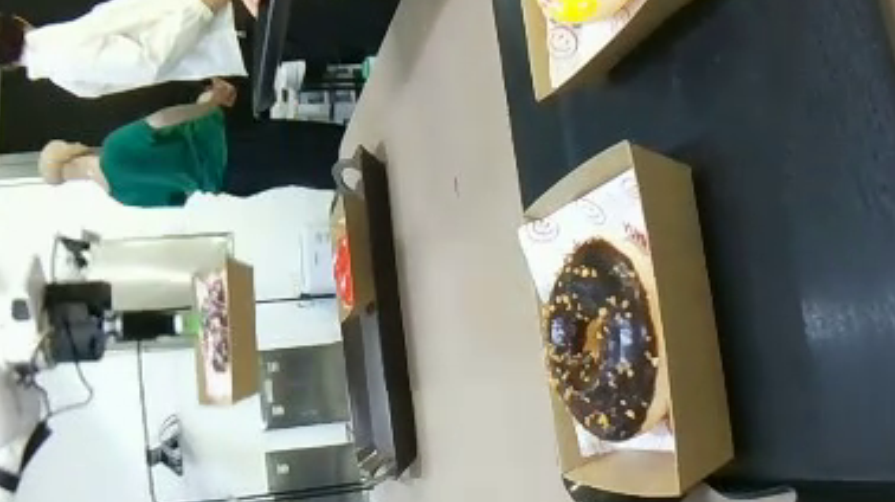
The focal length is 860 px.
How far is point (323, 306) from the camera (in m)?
4.35
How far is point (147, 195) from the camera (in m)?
2.87
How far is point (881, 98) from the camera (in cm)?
24.4
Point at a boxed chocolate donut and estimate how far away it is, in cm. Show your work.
Pixel: (614, 252)
Opposite edges: (597, 157), (653, 496)
Size in the image = sqrt((653 - 597)^2 + (496 - 157)^2) = 344 px
True size ≈ 14.6 cm
Depth = focal length * true size / size in the image = 860 * 14.6 / 344 = 36.5 cm
